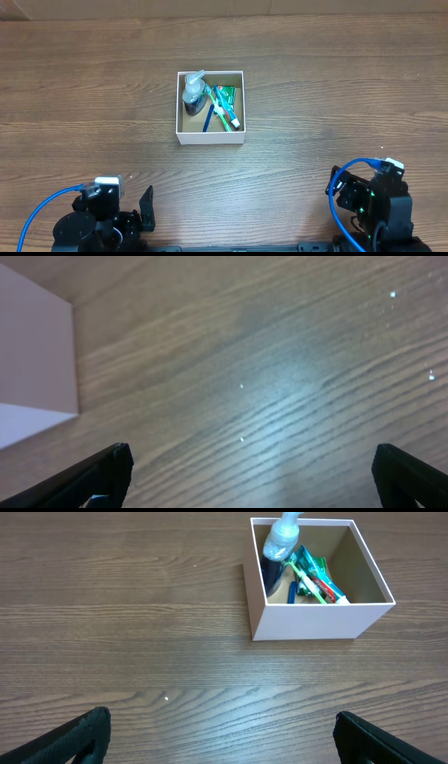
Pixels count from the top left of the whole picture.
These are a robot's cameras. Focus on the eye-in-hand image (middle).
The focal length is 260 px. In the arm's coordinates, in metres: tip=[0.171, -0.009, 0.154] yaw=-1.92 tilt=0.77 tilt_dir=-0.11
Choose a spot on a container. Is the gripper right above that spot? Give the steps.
Container: at (35, 366)
Spot straight below the gripper: (286, 452)
Error right in the image ≈ -0.282 m
Error up in the image ≈ 0.091 m
Image right, in the arm's axes = (cos(yaw), sin(yaw)) = (cos(-1.92), sin(-1.92)) = (-0.342, -0.940)
Image up, in the arm's axes = (-sin(yaw), cos(yaw)) = (0.940, -0.342)
Move = error right × image right + error up × image up = -0.282 × (-0.342, -0.940) + 0.091 × (0.940, -0.342) = (0.182, 0.234) m
Goal = tip + move = (0.171, -0.009) + (0.182, 0.234) = (0.353, 0.225) m
Distance to move = √(0.182² + 0.234²) = 0.296 m
Lined up (within 0.02 m)? 0.296 ≥ 0.02, so no
